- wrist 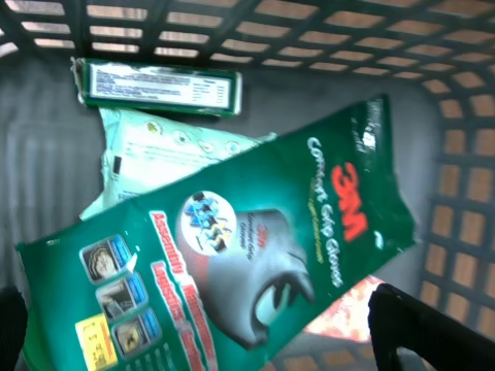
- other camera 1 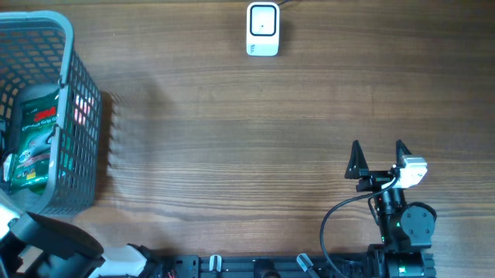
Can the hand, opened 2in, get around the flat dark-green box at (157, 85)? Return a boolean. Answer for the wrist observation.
True
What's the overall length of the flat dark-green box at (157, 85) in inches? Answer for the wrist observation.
Approximately 3.9in.
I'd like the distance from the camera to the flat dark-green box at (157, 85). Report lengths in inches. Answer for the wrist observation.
Approximately 7.7in.
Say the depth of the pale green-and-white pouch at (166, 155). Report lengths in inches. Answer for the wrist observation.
Approximately 8.2in.
